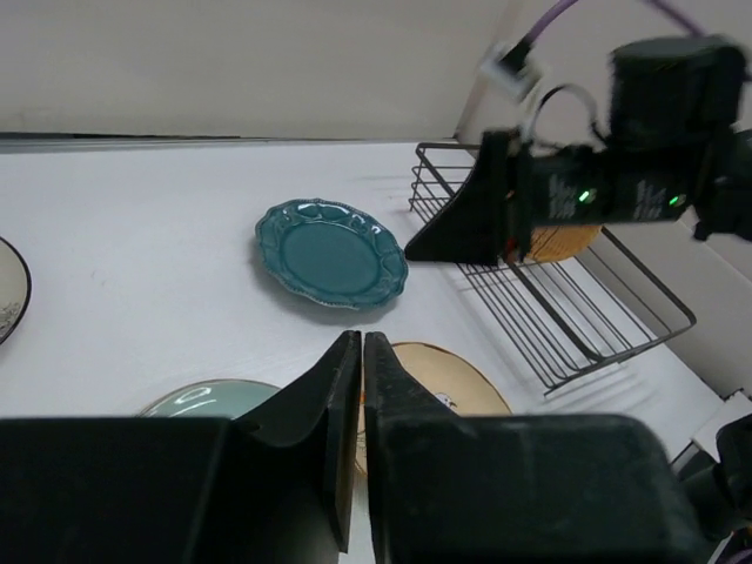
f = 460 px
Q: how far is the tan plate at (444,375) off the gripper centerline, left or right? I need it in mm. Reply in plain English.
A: The TCP must translate sideways to align with the tan plate at (444,375), by 81 mm right.
